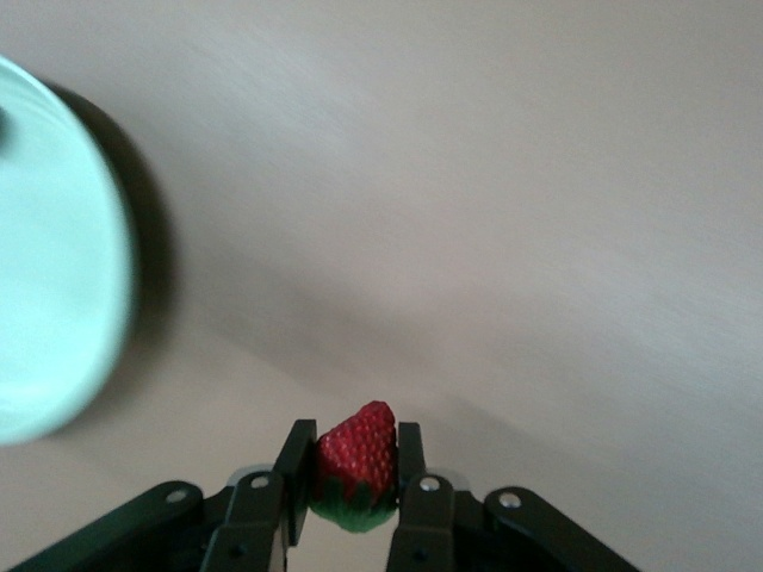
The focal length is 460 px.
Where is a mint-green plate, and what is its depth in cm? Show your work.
Position in the image: (67, 286)
Opposite edges: (67, 107), (67, 421)
Size in the image = 421 - 107 = 314 px
Actual size ~ 15.4 cm
Distance = focal length * actual size / size in the image = 460 * 15.4 / 314 = 22.6 cm
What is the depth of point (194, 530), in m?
0.11
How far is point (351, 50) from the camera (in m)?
0.21
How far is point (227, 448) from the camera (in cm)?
24.6
